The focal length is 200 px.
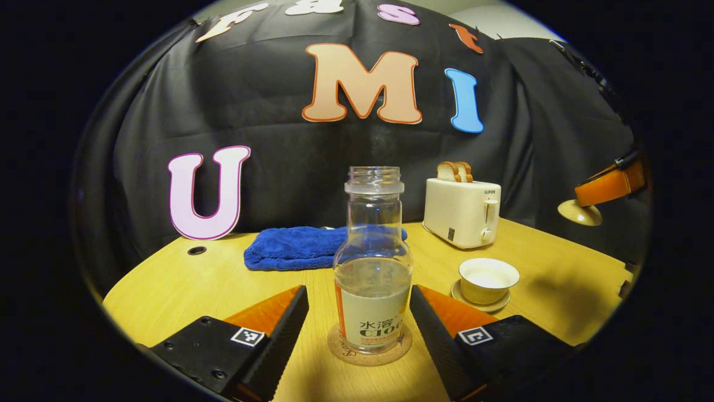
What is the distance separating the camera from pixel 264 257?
0.306 metres

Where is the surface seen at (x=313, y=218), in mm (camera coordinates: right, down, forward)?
(-120, 55, 532)

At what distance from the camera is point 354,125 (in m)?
0.484

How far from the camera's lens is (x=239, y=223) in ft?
1.601

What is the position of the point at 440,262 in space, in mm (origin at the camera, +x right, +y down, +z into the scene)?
(157, 131, 328)

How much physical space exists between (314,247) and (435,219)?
0.310 metres

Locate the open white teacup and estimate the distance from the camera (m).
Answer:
(488, 280), 0.196 m

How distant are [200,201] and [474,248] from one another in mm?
741

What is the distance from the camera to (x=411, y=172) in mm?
564

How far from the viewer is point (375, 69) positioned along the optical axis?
1.451 ft

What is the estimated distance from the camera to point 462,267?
8.09 inches

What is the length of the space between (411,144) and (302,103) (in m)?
0.333

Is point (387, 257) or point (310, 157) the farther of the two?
point (310, 157)

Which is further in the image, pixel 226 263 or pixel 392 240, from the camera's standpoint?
pixel 226 263

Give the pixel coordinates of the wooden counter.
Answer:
[181, 284]

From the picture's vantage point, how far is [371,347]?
12.0cm

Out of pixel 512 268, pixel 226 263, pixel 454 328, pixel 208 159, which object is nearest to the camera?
pixel 454 328

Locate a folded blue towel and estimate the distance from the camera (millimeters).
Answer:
(293, 247), 344 millimeters

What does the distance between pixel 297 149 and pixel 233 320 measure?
1.524 feet

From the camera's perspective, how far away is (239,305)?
0.627 feet

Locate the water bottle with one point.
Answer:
(373, 261)

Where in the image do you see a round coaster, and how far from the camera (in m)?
(368, 352), 0.123 m
